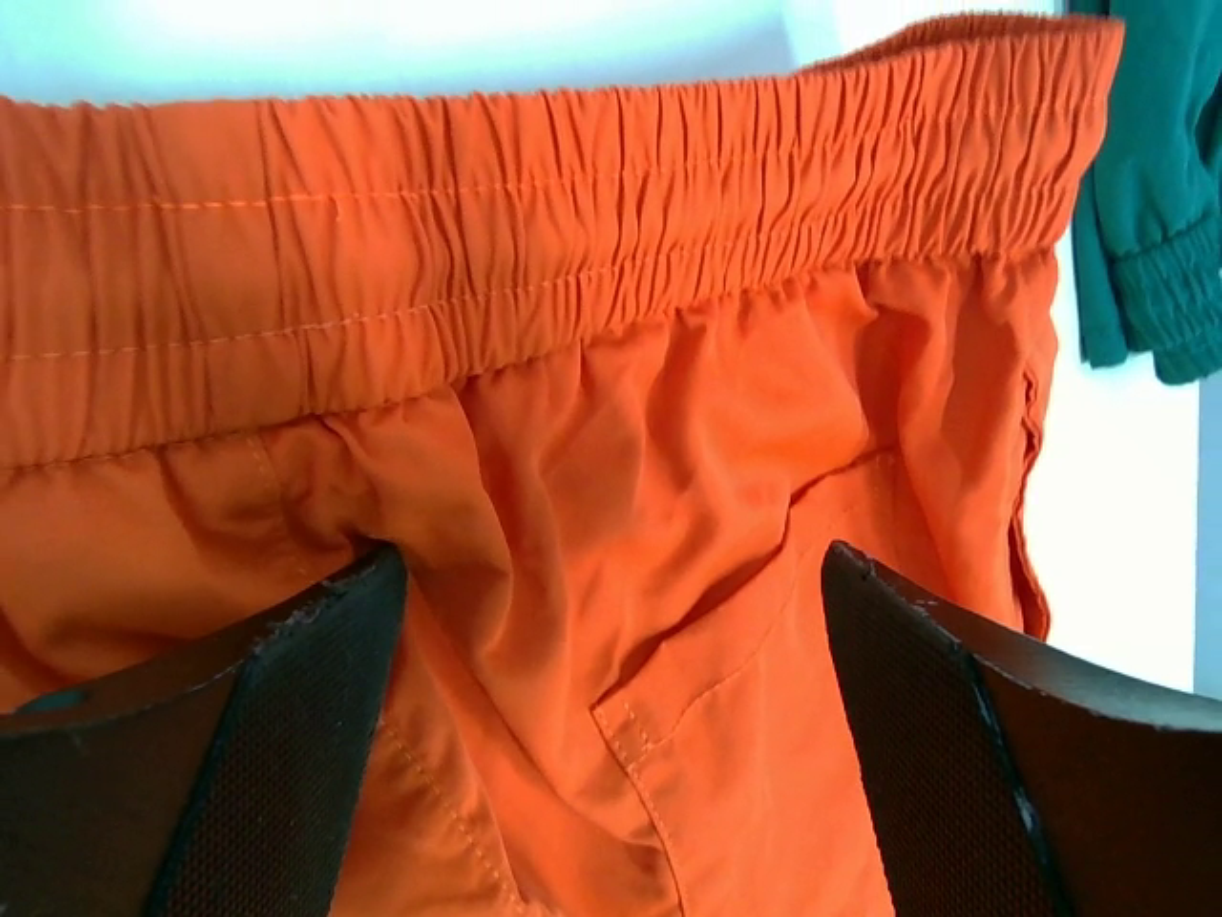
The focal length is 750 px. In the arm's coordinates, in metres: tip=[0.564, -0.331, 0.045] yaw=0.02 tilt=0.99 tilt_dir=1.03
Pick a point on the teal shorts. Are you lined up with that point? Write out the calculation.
Teal shorts: at (1146, 211)
Where the gripper would land if lowered straight down: (590, 548)
Offset right in the image ≈ 0.325 m
Offset up in the image ≈ 0.116 m
Image right, in the arm's axes = (cos(yaw), sin(yaw)) = (cos(0.02), sin(0.02)) = (1.000, 0.020)
Image up, in the arm's axes = (-sin(yaw), cos(yaw)) = (-0.020, 1.000)
Move = offset right × image right + offset up × image up = 0.325 × (1.000, 0.020) + 0.116 × (-0.020, 1.000) = (0.323, 0.123) m
Target = tip + move = (0.564, -0.331) + (0.323, 0.123) = (0.887, -0.208) m
Length of the move = √(0.323² + 0.123²) = 0.346 m
Lined up (within 0.02 m)? 0.346 ≥ 0.02, so no
